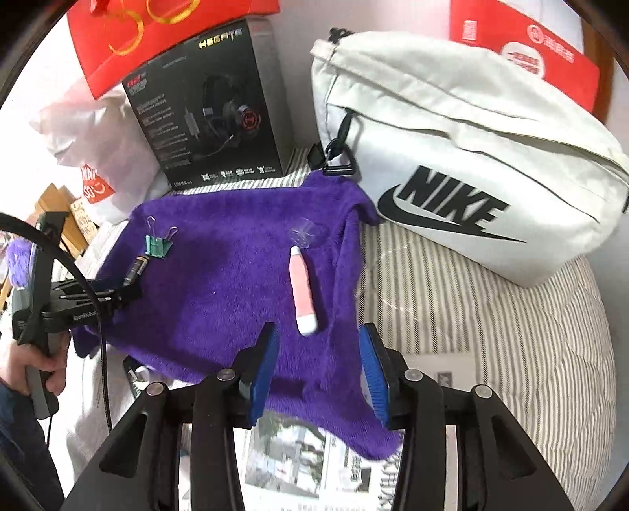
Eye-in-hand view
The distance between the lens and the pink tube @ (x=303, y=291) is 20.4 cm.
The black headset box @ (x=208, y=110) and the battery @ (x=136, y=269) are 22.8 cm apart.
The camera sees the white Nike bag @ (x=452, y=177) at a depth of 15.9 cm.
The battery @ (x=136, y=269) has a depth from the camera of 25.0 cm.
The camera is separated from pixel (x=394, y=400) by 6.8 cm.
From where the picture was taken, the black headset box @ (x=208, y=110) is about 24.0 cm away.
